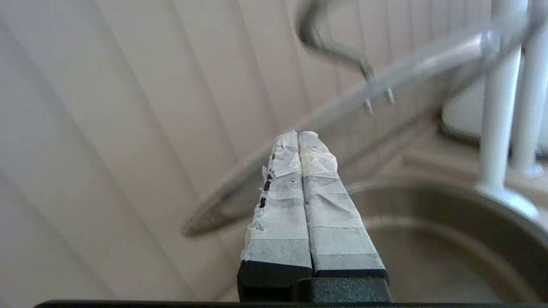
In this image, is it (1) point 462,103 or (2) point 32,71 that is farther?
(1) point 462,103

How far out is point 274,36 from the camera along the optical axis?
0.38 metres

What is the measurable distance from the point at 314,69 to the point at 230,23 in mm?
150

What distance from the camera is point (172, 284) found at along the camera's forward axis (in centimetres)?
38.2

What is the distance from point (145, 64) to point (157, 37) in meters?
0.03

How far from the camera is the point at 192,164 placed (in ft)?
1.18

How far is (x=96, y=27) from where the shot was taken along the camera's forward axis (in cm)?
26.6

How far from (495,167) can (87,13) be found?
56.2 cm

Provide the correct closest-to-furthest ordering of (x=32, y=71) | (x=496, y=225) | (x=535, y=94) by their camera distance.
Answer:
(x=32, y=71), (x=496, y=225), (x=535, y=94)

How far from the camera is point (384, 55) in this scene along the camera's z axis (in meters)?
0.50

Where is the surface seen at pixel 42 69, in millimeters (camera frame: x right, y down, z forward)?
(-213, -81, 251)

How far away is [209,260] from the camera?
0.41 meters

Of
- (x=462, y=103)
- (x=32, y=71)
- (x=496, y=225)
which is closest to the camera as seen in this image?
(x=32, y=71)

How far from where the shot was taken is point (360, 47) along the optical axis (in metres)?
0.47

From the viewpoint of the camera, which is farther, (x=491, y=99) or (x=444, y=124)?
(x=444, y=124)

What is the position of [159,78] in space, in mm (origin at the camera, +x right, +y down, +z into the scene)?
(-128, -89, 308)

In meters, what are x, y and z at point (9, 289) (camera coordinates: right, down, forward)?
(-0.267, 0.133, 0.277)

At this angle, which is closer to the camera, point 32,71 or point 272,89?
point 32,71

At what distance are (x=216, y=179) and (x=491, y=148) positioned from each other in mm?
409

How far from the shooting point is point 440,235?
0.39m

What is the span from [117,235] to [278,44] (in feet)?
1.04

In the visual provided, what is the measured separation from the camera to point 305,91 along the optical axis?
43.5cm

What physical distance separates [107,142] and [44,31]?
113 mm
